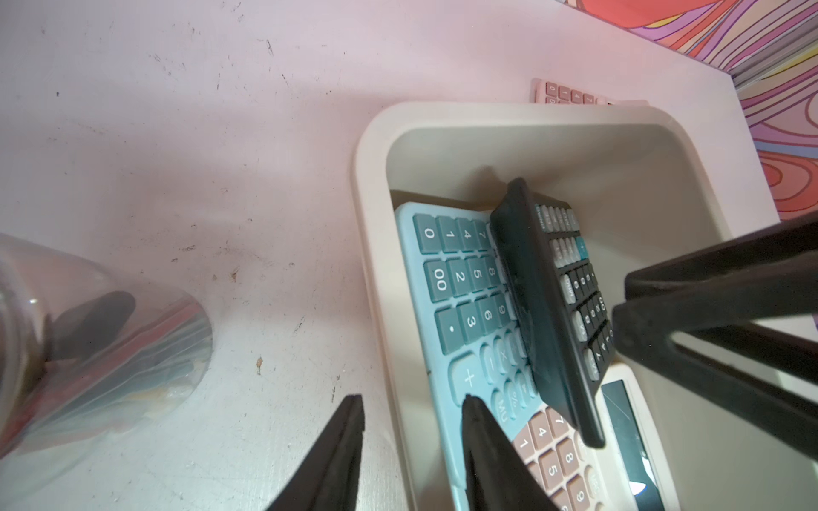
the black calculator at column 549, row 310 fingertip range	8.5 cm
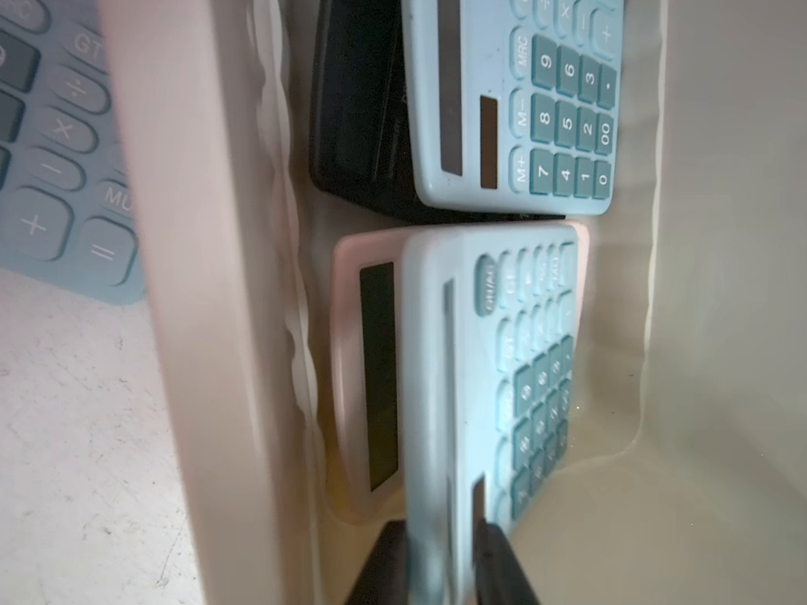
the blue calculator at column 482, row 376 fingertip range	4.2 cm
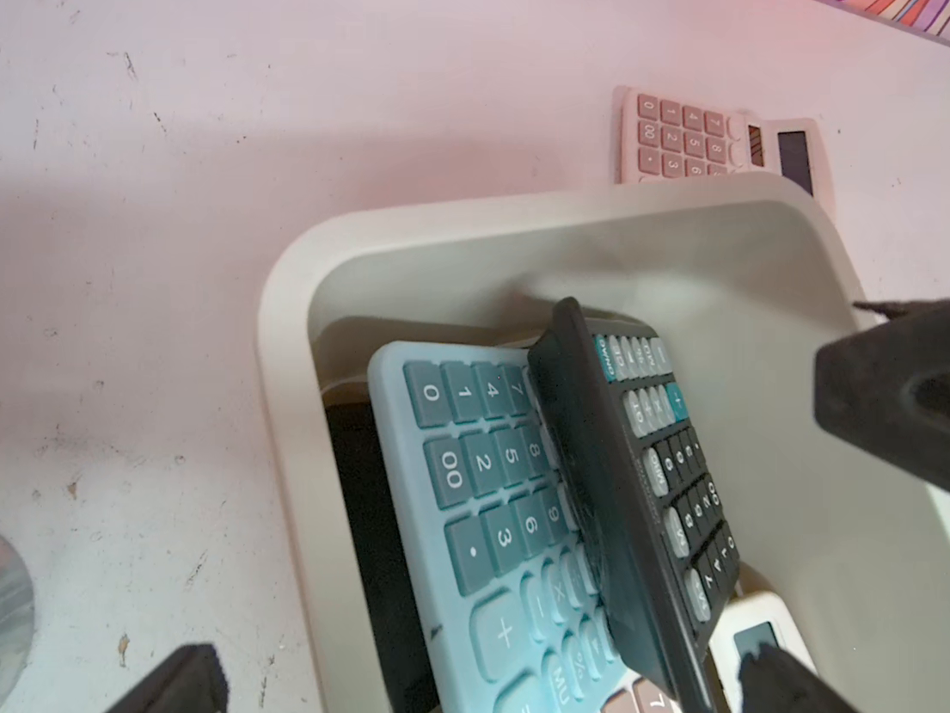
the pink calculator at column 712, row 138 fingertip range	39.9 cm
